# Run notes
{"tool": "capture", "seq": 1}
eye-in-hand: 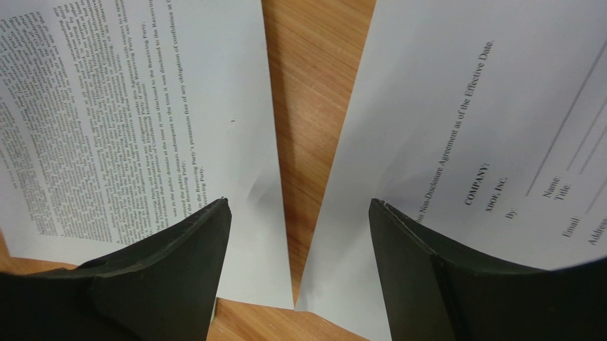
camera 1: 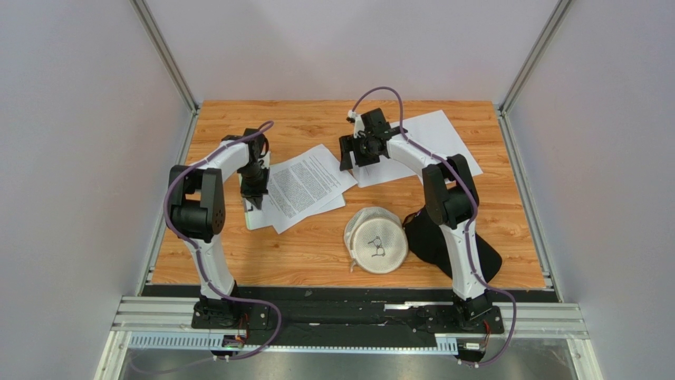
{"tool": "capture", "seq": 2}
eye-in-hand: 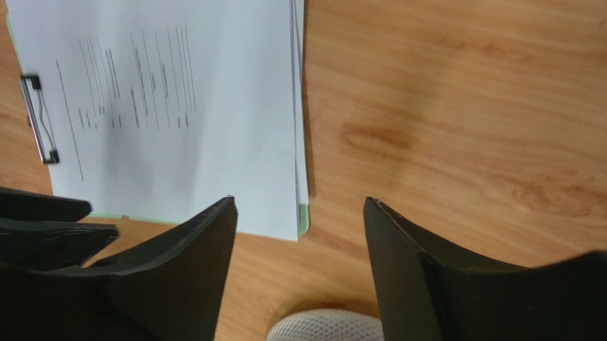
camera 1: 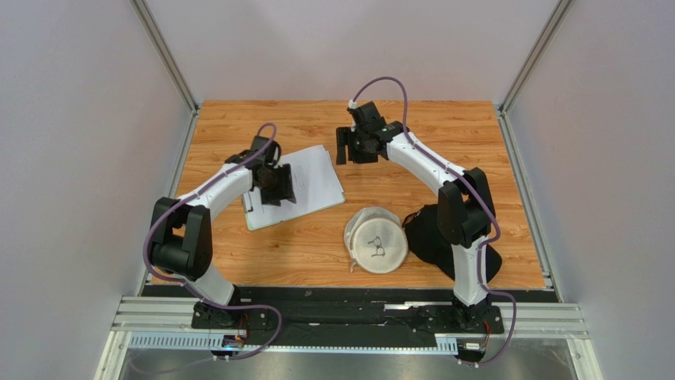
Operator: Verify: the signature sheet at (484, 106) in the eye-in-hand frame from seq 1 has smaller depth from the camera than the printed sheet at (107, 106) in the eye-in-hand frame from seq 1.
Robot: yes
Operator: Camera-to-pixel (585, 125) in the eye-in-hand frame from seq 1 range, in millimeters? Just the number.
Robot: 117
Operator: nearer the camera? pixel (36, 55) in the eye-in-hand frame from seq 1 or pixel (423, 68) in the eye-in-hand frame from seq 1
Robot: pixel (423, 68) in the eye-in-hand frame from seq 1
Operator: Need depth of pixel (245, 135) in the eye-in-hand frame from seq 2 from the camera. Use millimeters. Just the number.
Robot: 264
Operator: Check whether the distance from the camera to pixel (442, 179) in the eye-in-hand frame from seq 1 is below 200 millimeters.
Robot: yes
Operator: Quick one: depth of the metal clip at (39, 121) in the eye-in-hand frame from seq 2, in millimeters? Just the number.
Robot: 336
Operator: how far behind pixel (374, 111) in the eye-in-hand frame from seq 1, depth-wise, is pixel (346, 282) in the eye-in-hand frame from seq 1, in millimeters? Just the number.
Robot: 28
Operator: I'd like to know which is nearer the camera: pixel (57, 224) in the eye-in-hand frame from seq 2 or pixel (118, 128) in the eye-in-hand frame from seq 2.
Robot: pixel (57, 224) in the eye-in-hand frame from seq 2
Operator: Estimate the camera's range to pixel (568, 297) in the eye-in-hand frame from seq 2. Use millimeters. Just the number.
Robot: 38
